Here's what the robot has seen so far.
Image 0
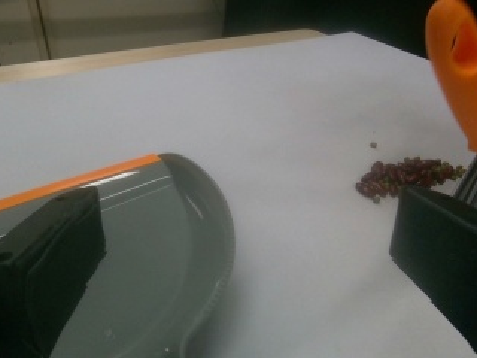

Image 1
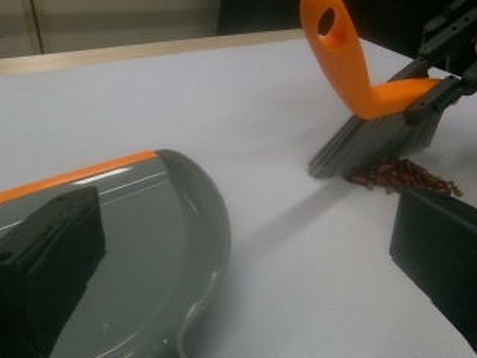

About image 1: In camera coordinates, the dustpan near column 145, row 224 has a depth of 19.8 cm.
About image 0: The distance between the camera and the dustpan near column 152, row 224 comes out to 19.9 cm.
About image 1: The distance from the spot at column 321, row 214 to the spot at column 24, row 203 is 19.5 cm.
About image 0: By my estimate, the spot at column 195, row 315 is 16.0 cm from the camera.
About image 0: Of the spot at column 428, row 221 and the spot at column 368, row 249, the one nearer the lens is the spot at column 428, row 221.
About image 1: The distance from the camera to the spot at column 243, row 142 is 29.1 cm.
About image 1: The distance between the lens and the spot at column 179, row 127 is 29.2 cm.
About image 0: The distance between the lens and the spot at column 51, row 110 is 28.3 cm.
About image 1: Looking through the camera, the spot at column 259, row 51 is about 48.9 cm away.
